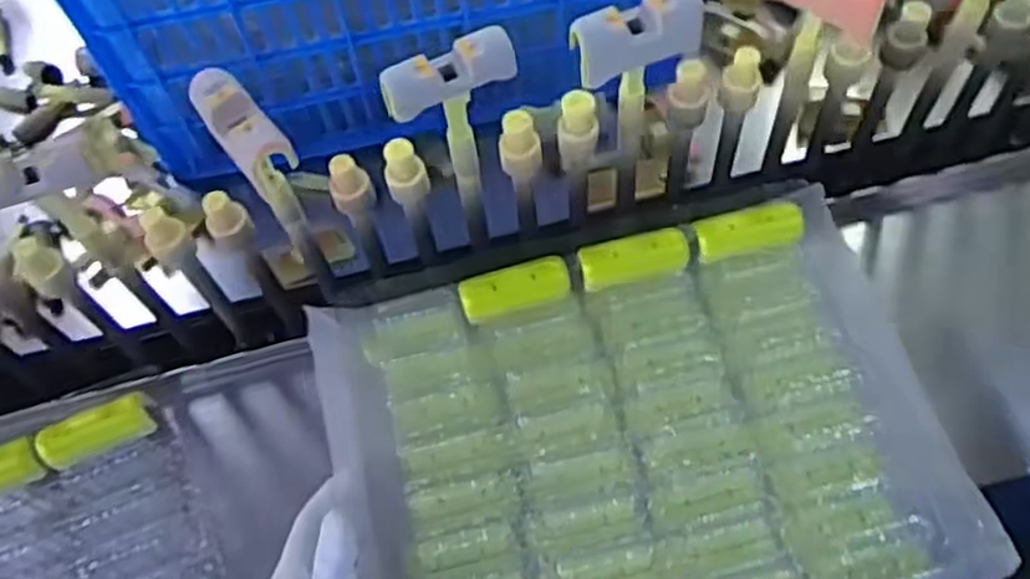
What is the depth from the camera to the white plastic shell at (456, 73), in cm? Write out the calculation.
Edge pixels: (383, 100), (513, 45)
Real span across the line of sight: about 7.9 cm
Apparent span = sqrt((513 - 383)^2 + (100 - 45)^2) = 141 px
Focal length: about 880 px
Distance = focal length * real span / apparent span = 880 * 7.9 / 141 = 49.3 cm
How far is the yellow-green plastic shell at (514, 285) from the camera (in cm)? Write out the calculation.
Edge pixels: (461, 306), (569, 273)
Real span across the line of sight: about 7.9 cm
Apparent span = sqrt((569 - 461)^2 + (306 - 273)^2) = 113 px
Distance = focal length * real span / apparent span = 880 * 7.9 / 113 = 61.5 cm
